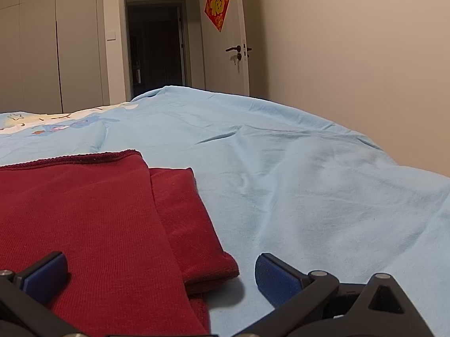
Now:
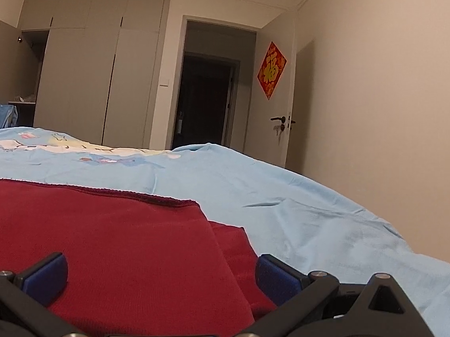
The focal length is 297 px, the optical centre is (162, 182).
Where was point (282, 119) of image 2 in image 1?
[237, 48]
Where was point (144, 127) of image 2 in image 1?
[101, 84]
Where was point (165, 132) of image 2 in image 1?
[122, 85]
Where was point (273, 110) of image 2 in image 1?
[227, 41]
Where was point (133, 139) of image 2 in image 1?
[94, 99]
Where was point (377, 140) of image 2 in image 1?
[338, 53]
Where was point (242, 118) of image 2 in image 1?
[198, 55]
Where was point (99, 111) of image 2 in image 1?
[52, 80]
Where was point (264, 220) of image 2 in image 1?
[218, 154]
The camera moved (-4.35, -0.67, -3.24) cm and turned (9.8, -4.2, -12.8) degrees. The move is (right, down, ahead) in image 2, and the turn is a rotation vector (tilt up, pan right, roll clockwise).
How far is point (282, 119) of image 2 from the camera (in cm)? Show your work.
Match in image 1: (237, 48)
Lens distortion: too large to triangulate
Estimated depth ~ 216.2 cm
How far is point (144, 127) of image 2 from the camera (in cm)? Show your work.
Match in image 1: (101, 84)
Lens distortion: too large to triangulate
Estimated depth ~ 294.8 cm
